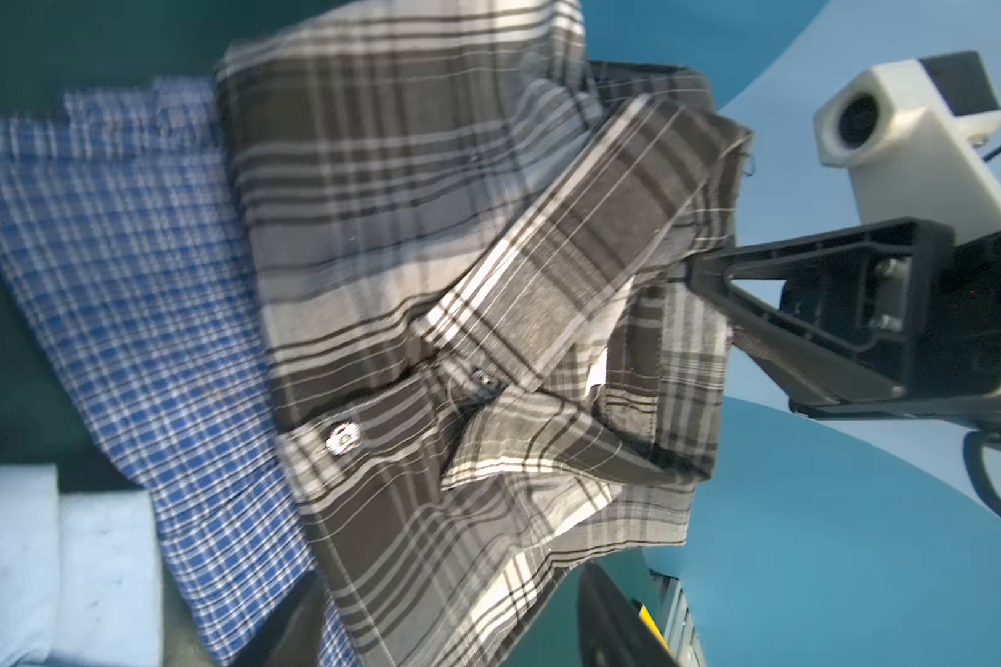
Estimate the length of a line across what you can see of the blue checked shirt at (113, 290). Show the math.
Actual span ≈ 16.4 cm
Edge pixels: (72, 92), (173, 575)
Span in the image = sqrt((173 - 72)^2 + (575 - 92)^2) = 493 px
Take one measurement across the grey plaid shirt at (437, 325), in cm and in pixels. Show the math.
Actual span ≈ 16.6 cm
Edge pixels: (267, 355), (682, 283)
Span in the image = sqrt((682 - 267)^2 + (355 - 283)^2) = 421 px
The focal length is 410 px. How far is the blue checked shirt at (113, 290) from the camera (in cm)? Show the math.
Distance from the camera = focal length * actual span / span in the image = 410 * 16.4 / 493 = 13.6 cm
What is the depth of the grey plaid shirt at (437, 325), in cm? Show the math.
Distance from the camera = focal length * actual span / span in the image = 410 * 16.6 / 421 = 16.2 cm
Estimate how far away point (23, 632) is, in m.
0.124
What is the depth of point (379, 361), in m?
0.152
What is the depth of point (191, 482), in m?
0.143
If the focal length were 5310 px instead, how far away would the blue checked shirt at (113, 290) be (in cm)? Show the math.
Distance from the camera = focal length * actual span / span in the image = 5310 * 16.4 / 493 = 176.6 cm
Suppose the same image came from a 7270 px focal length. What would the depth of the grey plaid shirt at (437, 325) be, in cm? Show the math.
Distance from the camera = focal length * actual span / span in the image = 7270 * 16.6 / 421 = 286.7 cm
